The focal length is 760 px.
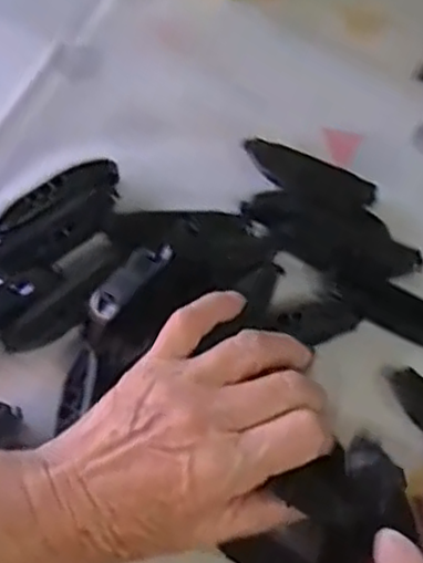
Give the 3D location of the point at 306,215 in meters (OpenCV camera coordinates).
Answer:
(0.054, -0.037, 0.430)

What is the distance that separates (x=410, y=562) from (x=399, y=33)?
34.1 cm

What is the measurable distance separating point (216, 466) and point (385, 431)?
11.9 cm

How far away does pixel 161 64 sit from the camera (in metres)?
0.483

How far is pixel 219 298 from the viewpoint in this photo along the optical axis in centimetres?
36.2

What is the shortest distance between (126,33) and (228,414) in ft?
0.902

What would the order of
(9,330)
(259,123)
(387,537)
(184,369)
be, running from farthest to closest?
(259,123)
(9,330)
(184,369)
(387,537)

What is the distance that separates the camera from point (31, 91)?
1.551ft

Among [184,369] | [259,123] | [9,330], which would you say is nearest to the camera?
[184,369]

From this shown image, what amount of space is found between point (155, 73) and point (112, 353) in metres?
0.186

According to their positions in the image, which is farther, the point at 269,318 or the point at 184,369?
the point at 269,318

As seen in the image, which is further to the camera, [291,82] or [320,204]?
[291,82]

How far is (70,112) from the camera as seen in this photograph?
0.470 m

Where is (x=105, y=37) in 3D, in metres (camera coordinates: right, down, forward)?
(-0.063, -0.148, 0.487)

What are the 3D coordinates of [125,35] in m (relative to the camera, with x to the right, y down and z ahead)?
(-0.051, -0.149, 0.489)

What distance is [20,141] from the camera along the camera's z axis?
46.5 centimetres

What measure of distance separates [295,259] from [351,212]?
0.044 m

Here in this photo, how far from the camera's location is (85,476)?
0.317m

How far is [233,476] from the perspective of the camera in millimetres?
308

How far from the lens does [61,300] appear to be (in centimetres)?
40.2

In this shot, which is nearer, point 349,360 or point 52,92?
point 349,360

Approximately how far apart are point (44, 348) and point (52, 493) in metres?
0.112

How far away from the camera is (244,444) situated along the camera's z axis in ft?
1.021
